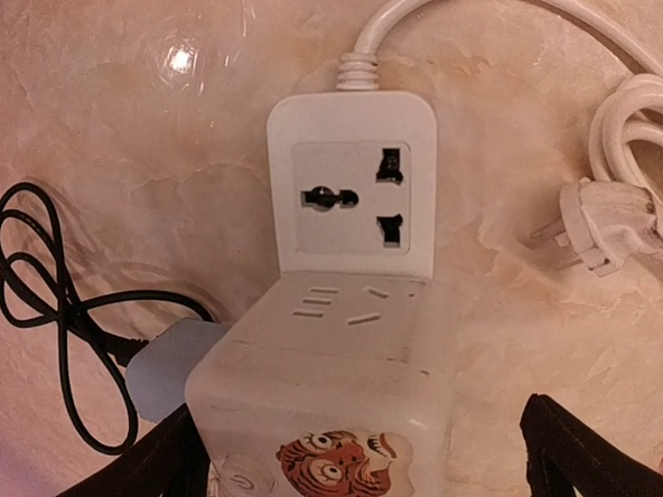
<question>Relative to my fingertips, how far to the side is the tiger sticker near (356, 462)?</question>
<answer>It comes to 0.2 centimeters left.</answer>
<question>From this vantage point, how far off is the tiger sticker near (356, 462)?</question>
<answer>Close to 6.7 centimeters.</answer>
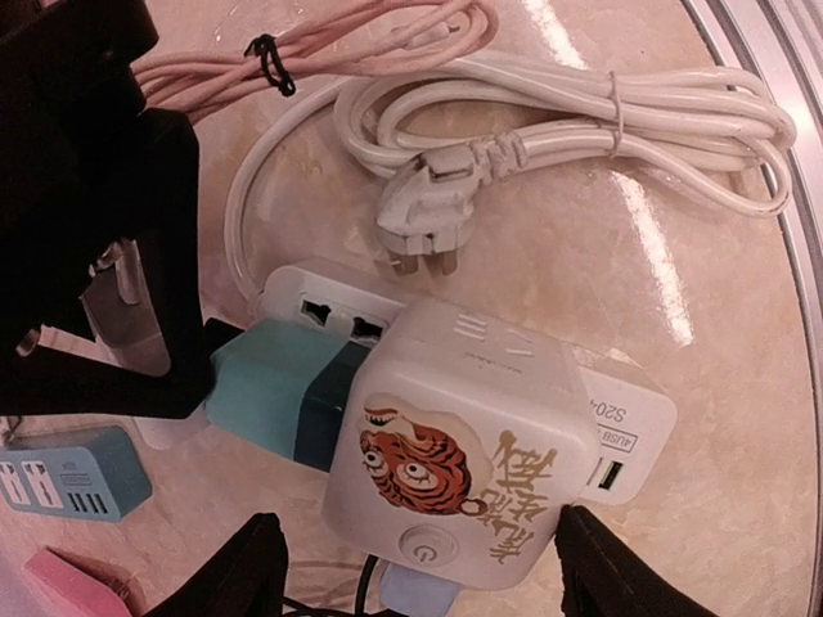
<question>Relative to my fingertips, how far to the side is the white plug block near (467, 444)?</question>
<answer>It comes to 1.1 centimeters right.</answer>
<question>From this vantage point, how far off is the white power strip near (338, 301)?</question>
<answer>Close to 15.6 centimeters.</answer>
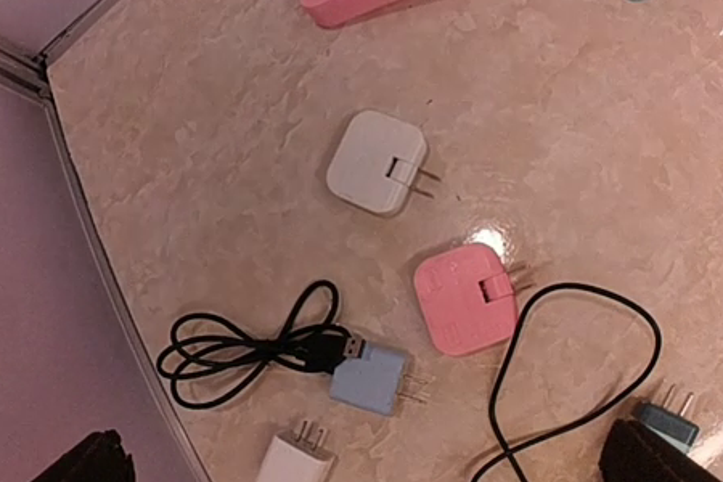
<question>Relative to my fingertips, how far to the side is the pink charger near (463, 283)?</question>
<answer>It comes to 6.7 centimeters right.</answer>
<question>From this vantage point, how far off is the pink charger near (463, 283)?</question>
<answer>Close to 34.8 centimeters.</answer>
